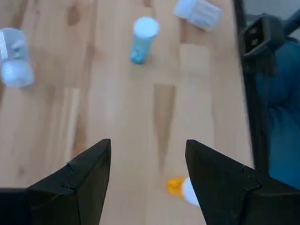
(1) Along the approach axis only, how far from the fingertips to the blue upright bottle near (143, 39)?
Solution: approximately 0.146 meters
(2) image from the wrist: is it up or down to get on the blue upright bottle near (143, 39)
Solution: up
